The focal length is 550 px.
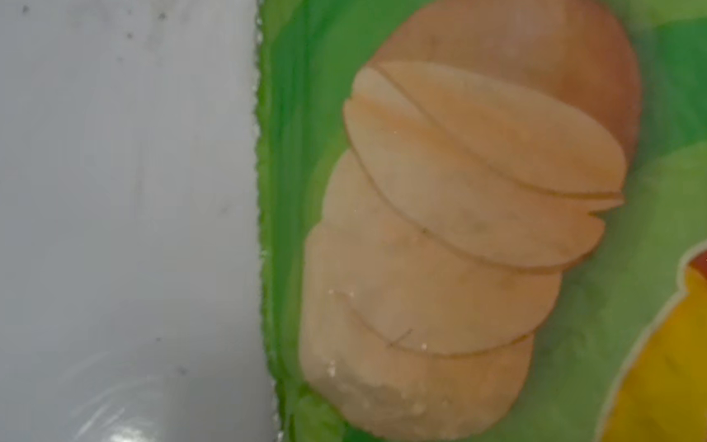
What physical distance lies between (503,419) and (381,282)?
0.028 metres

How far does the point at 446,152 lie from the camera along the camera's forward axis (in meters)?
0.087

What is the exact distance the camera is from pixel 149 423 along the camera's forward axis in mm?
106

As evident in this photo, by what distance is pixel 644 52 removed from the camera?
0.282ft

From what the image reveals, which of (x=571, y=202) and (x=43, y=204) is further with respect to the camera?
(x=43, y=204)

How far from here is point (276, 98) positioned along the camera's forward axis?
98 millimetres

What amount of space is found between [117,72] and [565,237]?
0.080 m

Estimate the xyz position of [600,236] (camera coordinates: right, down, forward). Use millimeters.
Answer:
(40, 2, 84)

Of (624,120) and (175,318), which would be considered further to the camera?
(175,318)

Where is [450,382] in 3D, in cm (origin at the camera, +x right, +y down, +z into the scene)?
(1.6, 2.3, 8.5)

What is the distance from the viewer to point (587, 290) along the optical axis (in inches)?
3.30

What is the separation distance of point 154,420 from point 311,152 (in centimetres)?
5.2

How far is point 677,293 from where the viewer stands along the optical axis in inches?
3.24

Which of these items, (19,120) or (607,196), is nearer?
(607,196)

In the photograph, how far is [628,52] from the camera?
0.282ft

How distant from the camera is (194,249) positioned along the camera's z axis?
106mm

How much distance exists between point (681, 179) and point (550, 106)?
0.98 inches

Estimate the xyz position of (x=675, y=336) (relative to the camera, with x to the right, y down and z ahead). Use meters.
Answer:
(0.053, 0.018, 0.082)

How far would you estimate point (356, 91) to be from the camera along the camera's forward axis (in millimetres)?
91

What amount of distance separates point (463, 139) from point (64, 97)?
0.223 feet

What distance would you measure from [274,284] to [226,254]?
0.015m
